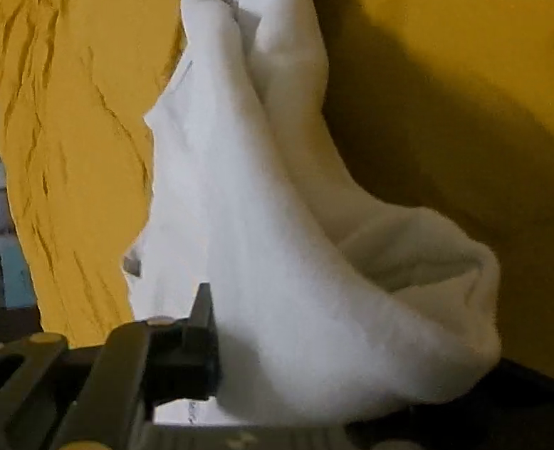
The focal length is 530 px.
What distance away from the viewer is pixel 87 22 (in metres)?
0.59

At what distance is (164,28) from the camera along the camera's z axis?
33.5cm

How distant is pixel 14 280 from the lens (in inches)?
93.58

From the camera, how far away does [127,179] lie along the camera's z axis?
0.47 m

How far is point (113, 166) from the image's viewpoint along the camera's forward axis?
0.52 meters

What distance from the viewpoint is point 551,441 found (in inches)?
2.29

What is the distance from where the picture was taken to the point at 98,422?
65 millimetres

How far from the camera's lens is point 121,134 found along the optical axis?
47.7cm

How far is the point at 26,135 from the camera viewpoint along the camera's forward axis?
129.3 centimetres
